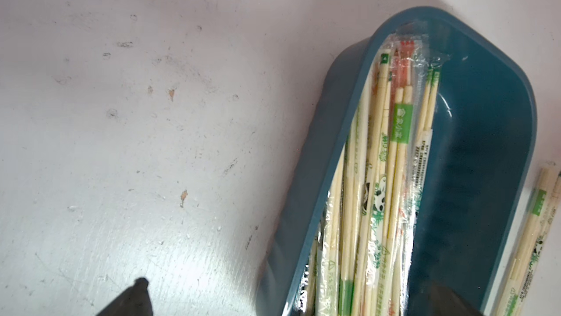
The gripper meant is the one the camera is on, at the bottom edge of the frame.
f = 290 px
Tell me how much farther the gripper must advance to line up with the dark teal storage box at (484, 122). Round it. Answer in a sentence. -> The gripper's remaining advance to be level with the dark teal storage box at (484, 122) is 16 centimeters.
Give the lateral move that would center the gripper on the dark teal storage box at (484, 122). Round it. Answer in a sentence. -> To be in line with the dark teal storage box at (484, 122), the fingertips should slide 17 centimeters right.
